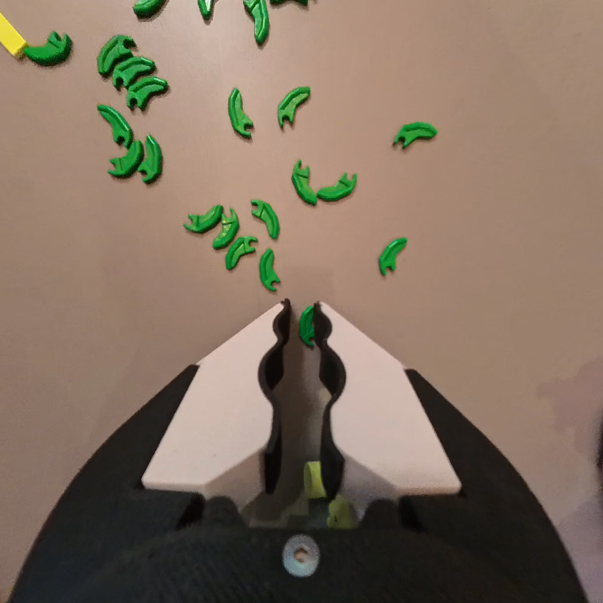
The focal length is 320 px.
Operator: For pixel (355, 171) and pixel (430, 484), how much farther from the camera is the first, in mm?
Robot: Approx. 93 mm
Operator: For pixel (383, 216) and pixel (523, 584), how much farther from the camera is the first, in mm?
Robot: Approx. 109 mm
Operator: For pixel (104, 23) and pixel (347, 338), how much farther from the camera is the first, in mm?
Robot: Approx. 41 mm
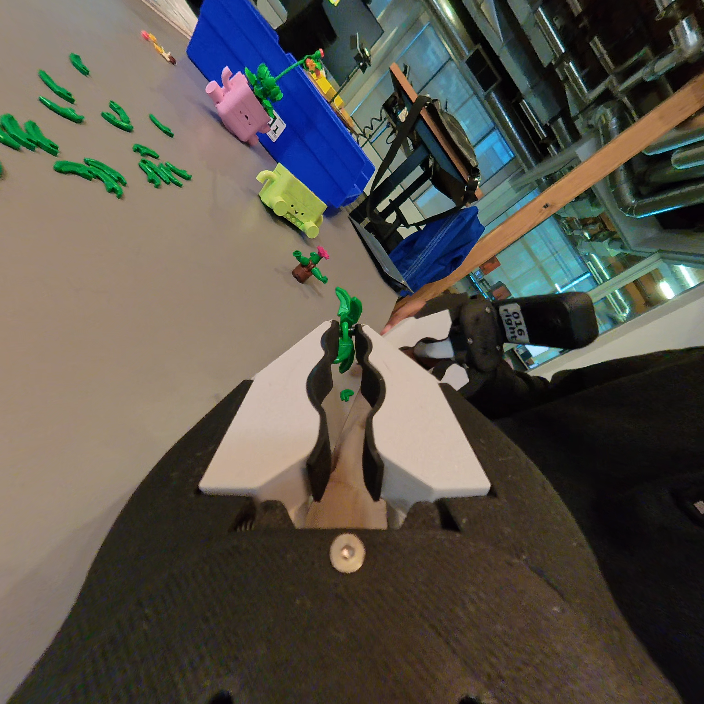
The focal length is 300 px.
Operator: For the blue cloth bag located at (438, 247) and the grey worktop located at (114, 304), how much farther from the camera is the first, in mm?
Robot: Approx. 1828 mm
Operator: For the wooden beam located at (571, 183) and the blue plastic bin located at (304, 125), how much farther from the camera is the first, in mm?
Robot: Approx. 1885 mm
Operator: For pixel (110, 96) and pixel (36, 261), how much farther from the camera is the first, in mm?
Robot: Approx. 101 mm
